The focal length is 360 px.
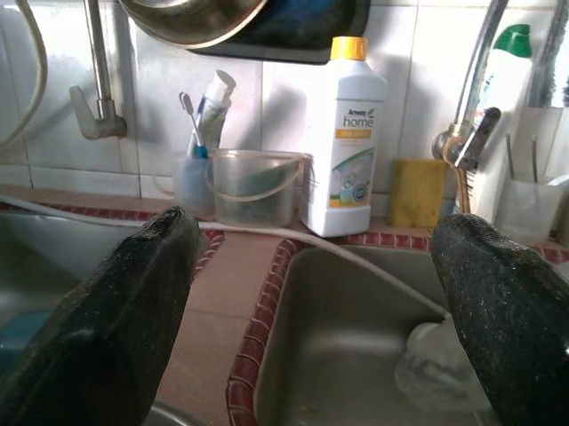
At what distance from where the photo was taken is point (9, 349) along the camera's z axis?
37.1 centimetres

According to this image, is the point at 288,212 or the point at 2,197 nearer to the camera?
the point at 288,212

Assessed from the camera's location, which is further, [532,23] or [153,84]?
[153,84]

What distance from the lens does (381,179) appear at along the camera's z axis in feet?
1.624

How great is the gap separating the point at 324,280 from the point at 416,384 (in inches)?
5.82

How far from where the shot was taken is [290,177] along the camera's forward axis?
0.418m

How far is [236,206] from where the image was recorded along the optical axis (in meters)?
0.414

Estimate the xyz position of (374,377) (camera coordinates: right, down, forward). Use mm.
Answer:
(110, 205, 429)

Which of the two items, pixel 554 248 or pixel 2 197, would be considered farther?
pixel 2 197

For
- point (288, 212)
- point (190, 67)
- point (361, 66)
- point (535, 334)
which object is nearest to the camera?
point (535, 334)

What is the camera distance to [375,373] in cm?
43.5

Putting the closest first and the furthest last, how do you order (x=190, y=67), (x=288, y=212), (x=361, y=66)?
(x=361, y=66) → (x=288, y=212) → (x=190, y=67)

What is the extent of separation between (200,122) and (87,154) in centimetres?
23.5

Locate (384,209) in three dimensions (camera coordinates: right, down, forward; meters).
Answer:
(0.143, 0.002, 0.507)

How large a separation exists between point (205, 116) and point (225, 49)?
100 mm

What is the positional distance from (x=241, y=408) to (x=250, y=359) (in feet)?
0.130

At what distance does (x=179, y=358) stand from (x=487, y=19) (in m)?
0.443

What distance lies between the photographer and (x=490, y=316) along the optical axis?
0.239 feet

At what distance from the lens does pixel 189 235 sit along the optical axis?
0.095 metres

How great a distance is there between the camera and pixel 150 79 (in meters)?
0.501

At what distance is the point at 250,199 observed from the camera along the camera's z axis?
1.319 ft

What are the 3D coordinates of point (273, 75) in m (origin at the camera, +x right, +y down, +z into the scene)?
(-0.014, -0.177, 0.478)

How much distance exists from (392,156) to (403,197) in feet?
0.196
